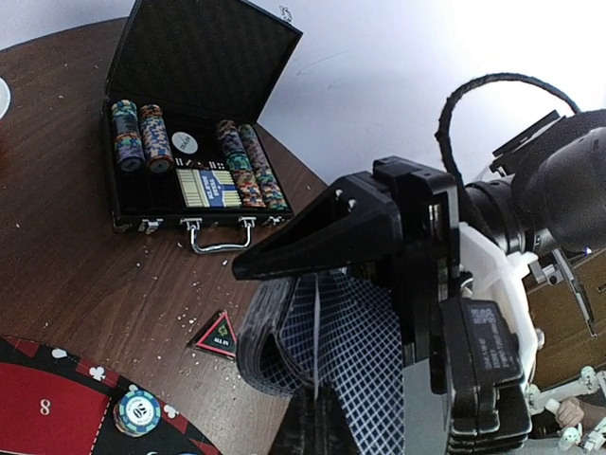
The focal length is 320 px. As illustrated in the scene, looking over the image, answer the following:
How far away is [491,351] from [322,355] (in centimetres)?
6.3

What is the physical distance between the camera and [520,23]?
17.89 inches

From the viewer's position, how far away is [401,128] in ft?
2.204

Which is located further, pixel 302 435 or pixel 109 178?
pixel 109 178

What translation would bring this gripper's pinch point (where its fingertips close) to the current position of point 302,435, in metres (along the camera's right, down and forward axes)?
(-0.003, -0.006, -0.028)

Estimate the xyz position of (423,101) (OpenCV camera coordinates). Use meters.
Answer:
(0.242, -0.293, 0.623)

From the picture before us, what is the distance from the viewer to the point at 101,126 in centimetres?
37.0

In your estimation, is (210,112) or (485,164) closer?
(210,112)

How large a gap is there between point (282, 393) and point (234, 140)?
18.29 inches

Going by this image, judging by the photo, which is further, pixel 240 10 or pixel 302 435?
pixel 240 10

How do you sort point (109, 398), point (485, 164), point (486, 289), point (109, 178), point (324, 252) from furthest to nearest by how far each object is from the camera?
point (485, 164) → point (109, 178) → point (109, 398) → point (324, 252) → point (486, 289)

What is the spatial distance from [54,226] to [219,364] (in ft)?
0.813

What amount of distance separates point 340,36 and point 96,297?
0.630 meters

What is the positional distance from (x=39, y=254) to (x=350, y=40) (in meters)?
0.648

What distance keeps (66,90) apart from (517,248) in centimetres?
57.0

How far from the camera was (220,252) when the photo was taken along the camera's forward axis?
1.405ft

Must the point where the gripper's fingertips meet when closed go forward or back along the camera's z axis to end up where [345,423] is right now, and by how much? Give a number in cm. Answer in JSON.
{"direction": "back", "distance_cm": 2.4}

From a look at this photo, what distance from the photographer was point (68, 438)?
18.5 centimetres

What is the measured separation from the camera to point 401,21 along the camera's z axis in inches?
20.68

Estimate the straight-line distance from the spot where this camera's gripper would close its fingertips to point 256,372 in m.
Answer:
0.029

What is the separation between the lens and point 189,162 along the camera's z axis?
1.455ft

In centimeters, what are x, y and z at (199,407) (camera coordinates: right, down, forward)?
(-12.2, 18.4, 29.6)

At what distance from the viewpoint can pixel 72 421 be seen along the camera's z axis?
0.644 ft

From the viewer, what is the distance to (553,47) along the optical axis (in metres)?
0.459

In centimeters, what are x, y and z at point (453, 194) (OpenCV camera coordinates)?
(5.8, -1.7, 12.2)

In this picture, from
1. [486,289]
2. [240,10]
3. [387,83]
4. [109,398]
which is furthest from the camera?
[387,83]

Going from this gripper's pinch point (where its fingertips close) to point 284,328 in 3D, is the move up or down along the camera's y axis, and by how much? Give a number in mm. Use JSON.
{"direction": "up", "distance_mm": 19}
